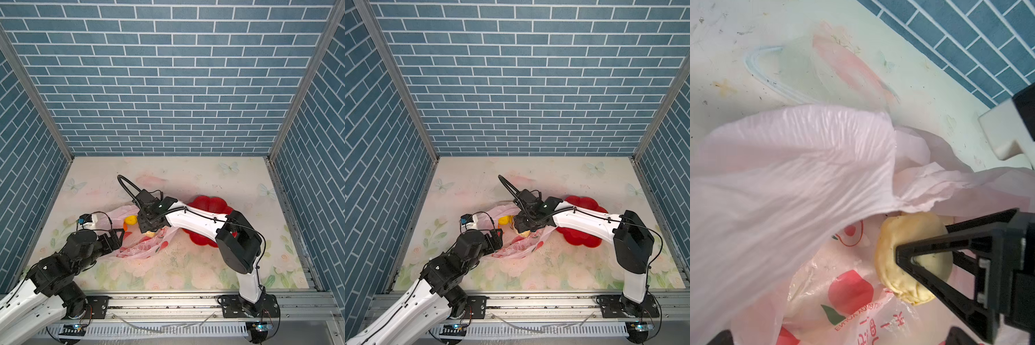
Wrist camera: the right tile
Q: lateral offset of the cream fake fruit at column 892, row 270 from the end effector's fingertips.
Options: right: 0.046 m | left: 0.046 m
right: 0.046 m
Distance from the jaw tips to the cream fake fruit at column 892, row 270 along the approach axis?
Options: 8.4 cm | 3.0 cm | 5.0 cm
8.4 cm
